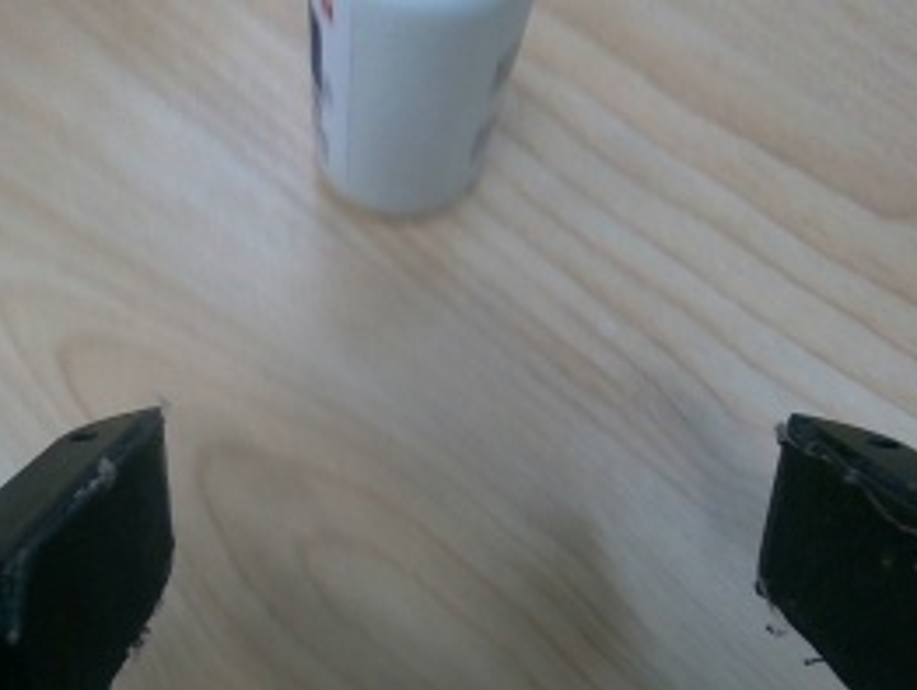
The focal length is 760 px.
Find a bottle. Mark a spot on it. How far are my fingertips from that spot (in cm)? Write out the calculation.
Where the fingertips would meet: pixel (451, 464), depth: about 11.2 cm
Bottle: pixel (414, 96), depth: about 10.8 cm
Forward = object depth - fingertip depth = 10.8 - 11.2 = -0.4 cm
Right of the fingertips: about -0.5 cm
Down from the fingertips: about -5.3 cm
Total distance = sqrt(forward^2 + right^2 + down^2) = sqrt((-0.4)^2 + (-0.5)^2 + (-5.3)^2) = 5.3 cm
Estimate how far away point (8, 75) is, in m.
0.139
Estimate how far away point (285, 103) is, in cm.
14.1
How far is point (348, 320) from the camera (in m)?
0.130
